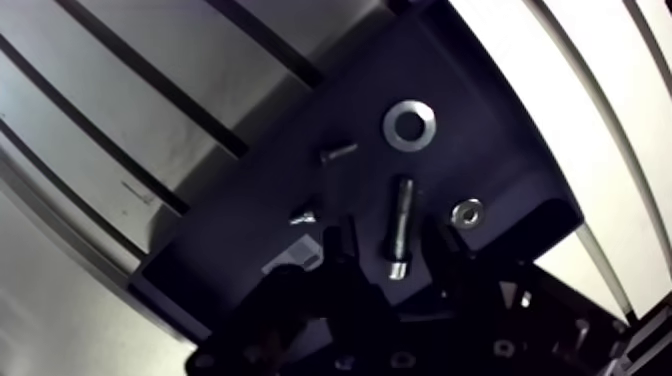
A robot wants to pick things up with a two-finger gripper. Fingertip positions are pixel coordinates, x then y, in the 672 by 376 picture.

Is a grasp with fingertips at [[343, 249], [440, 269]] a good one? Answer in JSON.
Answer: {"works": true}

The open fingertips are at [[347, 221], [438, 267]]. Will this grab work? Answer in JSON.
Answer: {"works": true}

